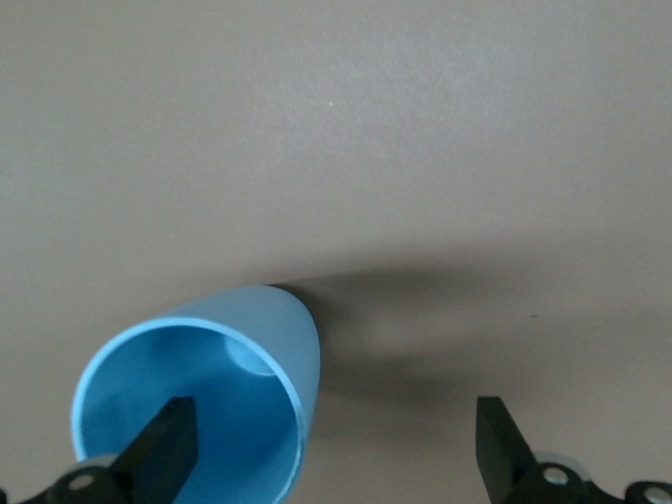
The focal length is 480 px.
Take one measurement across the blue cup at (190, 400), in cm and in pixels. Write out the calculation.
Actual span ≈ 7.7 cm
Edge pixels: (74, 400), (314, 400)
Span in pixels = 314 - 74 = 240 px
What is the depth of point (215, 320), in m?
0.157
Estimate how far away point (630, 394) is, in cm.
24.6
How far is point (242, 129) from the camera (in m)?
0.237
